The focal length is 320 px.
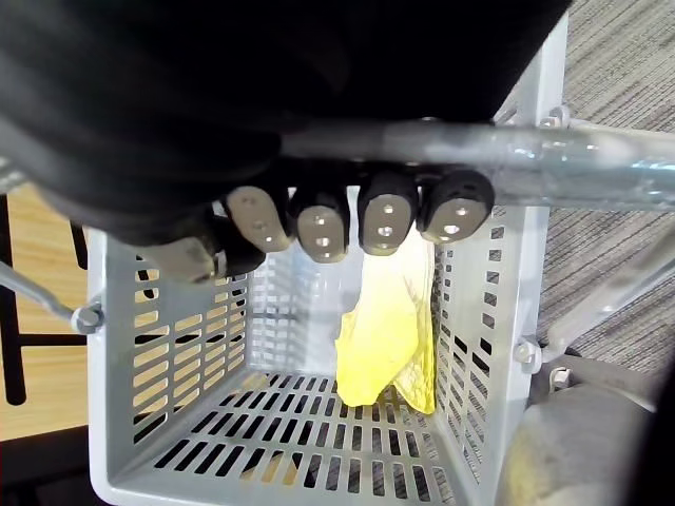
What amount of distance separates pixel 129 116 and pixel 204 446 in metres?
0.265

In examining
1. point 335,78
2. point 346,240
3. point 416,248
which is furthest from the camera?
point 416,248

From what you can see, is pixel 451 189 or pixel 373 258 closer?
pixel 451 189

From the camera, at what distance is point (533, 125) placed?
0.250ft

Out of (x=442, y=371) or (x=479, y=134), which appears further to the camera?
(x=442, y=371)

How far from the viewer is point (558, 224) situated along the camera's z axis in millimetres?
505

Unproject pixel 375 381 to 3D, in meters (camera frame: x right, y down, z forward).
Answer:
(0.046, 0.113, 0.312)

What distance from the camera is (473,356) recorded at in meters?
0.205

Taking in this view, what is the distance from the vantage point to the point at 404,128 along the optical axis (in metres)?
0.075

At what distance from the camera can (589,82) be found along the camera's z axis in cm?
49.6

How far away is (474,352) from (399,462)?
10.5 centimetres

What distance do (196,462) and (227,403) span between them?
0.229 feet

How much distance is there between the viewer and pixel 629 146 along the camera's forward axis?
0.076m

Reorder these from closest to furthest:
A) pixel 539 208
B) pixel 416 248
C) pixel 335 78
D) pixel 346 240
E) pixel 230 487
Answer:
1. pixel 335 78
2. pixel 346 240
3. pixel 539 208
4. pixel 230 487
5. pixel 416 248

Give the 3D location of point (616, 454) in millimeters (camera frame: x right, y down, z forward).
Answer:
(88, 58, 95)

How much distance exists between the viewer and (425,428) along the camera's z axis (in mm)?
271

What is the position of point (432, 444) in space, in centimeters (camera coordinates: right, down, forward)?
(8.2, 14.2, 25.3)

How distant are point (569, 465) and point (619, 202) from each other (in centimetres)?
8.2

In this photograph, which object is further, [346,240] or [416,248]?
[416,248]

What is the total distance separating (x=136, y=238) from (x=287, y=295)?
299 mm

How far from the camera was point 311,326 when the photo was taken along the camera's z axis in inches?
14.33

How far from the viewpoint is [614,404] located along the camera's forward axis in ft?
0.352

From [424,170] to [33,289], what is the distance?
0.243m
